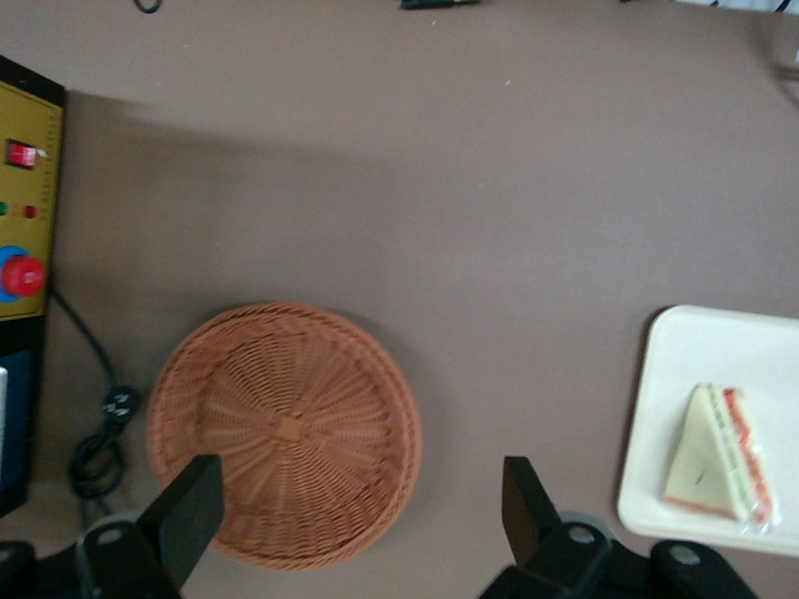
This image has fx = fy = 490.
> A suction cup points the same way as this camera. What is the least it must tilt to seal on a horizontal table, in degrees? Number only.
5
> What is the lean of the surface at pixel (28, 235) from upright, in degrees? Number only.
4
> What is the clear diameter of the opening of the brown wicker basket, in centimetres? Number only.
27.1
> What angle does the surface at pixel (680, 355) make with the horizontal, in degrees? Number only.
1
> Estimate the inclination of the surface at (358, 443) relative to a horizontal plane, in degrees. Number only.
3
